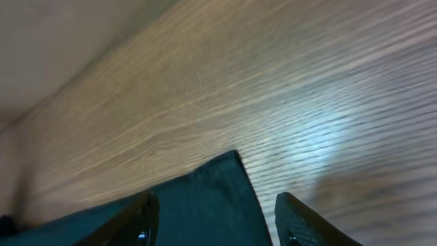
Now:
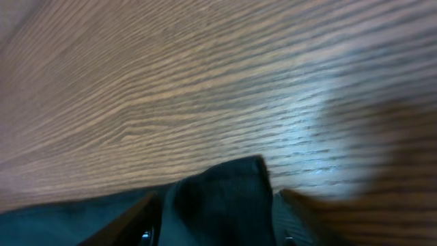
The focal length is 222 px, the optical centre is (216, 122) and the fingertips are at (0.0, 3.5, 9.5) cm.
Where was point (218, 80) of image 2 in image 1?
[211, 114]
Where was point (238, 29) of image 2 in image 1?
[218, 89]
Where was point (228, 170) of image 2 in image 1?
[220, 159]
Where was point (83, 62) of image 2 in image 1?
[122, 109]
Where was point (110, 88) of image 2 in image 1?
[144, 123]
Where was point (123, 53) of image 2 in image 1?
[151, 102]
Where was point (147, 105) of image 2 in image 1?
[171, 131]
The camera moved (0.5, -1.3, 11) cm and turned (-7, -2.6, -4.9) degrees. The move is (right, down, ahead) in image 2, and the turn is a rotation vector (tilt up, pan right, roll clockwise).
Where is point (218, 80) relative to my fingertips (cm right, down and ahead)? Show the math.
In image 1: (211, 114)
Lens distortion: small
Corrected for the turn = (211, 114) rotated by (7, 2.6, 4.9) degrees = (223, 87)
Parallax in y = 87 − 80 = 7 px, too small to triangulate
Depth ≈ 11.9 cm
Right of the camera = (x − centre x) × depth ÷ focal length = (218 − 216) × 11.9 ÷ 222 = 0.1 cm
Down from the camera = (y − centre y) × depth ÷ focal length = (80 − 122) × 11.9 ÷ 222 = -2.3 cm
From the fingertips = (right, down, depth) − fingertips = (0.1, -2.3, 11.9) − (0.0, 3.5, 9.5) = (0.1, -5.8, 2.4) cm
Between the fingers? no
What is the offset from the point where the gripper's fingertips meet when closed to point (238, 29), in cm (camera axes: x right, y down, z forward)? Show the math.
In image 1: (218, 89)
Lens distortion: small, but the point shifts too little to triangulate reliably
Depth ≈ 11.5 cm
Right of the camera = (x − centre x) × depth ÷ focal length = (238 − 216) × 11.5 ÷ 222 = 1.1 cm
Down from the camera = (y − centre y) × depth ÷ focal length = (29 − 122) × 11.5 ÷ 222 = -4.8 cm
From the fingertips = (right, down, depth) − fingertips = (1.1, -4.8, 11.5) − (0.0, 3.5, 9.5) = (1.1, -8.3, 2.0) cm
Between the fingers? no
